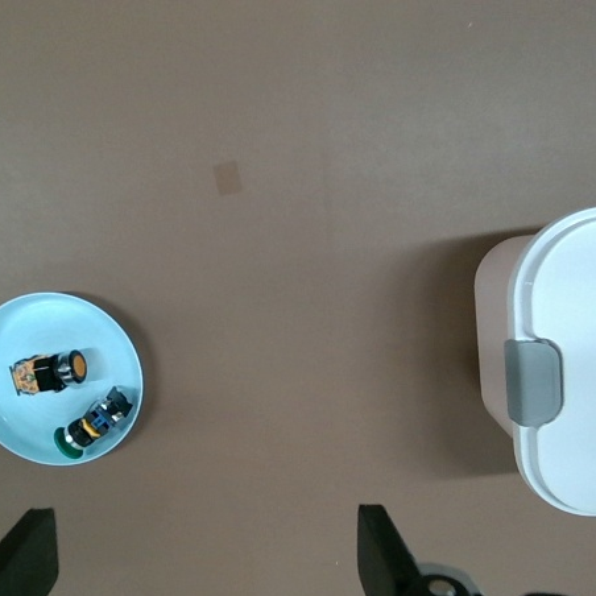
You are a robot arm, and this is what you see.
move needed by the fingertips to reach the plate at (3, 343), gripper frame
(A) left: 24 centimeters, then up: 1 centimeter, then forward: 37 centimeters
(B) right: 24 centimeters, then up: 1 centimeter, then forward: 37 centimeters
A
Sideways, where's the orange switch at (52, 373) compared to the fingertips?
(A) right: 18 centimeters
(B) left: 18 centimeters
B
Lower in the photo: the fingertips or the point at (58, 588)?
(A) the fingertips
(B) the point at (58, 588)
B
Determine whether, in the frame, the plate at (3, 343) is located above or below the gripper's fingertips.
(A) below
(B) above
B
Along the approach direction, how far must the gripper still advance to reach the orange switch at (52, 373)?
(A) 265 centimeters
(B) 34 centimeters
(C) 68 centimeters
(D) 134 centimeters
B
